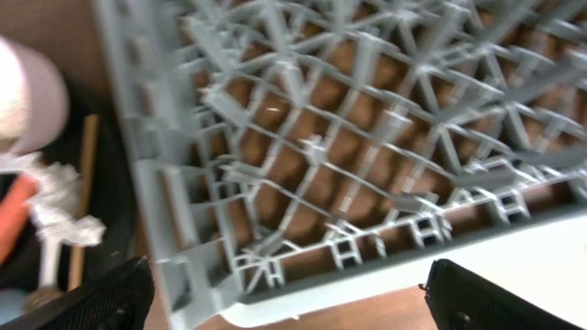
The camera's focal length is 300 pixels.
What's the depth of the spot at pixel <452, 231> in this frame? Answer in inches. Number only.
10
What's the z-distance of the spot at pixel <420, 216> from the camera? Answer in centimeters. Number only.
24
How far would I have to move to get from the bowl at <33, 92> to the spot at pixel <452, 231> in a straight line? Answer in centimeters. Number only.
38
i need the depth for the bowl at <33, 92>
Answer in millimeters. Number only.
257
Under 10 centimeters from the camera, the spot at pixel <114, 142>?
No
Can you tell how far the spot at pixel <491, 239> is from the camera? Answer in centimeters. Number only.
22
